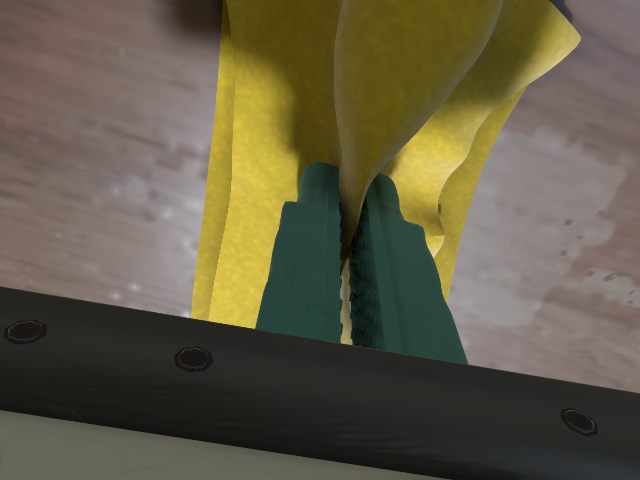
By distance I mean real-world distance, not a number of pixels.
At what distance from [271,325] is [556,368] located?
192mm

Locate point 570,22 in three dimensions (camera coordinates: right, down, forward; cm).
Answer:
(8.3, -7.2, 18.0)

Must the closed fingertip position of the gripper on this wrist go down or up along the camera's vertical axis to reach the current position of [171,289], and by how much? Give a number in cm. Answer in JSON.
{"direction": "down", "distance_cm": 3.4}

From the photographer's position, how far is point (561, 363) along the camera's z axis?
24.3cm

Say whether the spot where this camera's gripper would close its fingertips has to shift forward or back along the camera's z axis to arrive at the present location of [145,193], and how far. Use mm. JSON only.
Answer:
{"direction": "forward", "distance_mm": 24}

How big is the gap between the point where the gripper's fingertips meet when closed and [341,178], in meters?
0.023

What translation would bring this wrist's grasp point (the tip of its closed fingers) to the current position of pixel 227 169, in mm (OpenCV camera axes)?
(-42, -13, 18)

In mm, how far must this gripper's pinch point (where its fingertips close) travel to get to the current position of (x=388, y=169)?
19

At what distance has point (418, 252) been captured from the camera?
0.431 ft

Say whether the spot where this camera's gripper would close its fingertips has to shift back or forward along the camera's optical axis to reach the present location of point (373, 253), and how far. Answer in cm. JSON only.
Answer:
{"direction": "back", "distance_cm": 5.7}

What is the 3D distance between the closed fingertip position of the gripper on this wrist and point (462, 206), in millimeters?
52

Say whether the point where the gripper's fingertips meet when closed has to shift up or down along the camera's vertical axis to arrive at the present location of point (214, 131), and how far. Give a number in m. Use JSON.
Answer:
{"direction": "up", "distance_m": 0.026}

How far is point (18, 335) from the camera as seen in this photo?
0.216 feet

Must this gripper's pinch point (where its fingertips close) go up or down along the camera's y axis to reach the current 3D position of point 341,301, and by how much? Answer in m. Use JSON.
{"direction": "down", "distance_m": 0.026}

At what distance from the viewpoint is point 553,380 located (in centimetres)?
7.8

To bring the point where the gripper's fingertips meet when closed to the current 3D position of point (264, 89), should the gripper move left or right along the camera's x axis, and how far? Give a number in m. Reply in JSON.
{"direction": "left", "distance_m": 0.026}

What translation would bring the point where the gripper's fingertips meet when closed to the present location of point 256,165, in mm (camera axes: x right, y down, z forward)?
(-30, -13, 8)

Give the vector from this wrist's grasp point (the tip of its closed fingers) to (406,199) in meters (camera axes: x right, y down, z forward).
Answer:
(0.023, -0.001, 0.013)

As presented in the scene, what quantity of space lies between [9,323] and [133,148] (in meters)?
0.144

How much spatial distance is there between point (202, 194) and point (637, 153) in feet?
0.531
